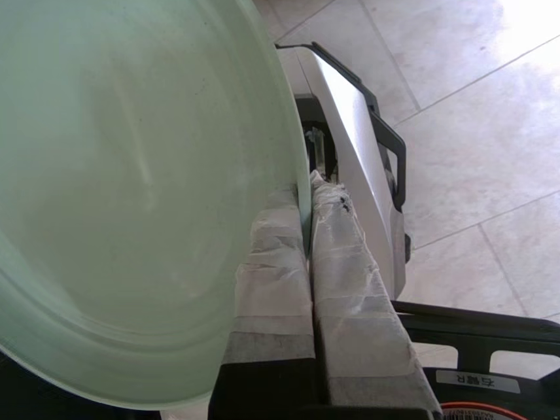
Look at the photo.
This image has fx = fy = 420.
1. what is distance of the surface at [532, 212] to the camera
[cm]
105.6 centimeters
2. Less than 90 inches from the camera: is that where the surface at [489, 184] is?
yes
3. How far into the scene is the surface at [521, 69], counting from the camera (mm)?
938 millimeters
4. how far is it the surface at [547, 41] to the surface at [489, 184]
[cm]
33.4 centimeters
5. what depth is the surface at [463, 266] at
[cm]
116.0 centimeters
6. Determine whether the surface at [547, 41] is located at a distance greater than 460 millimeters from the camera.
yes
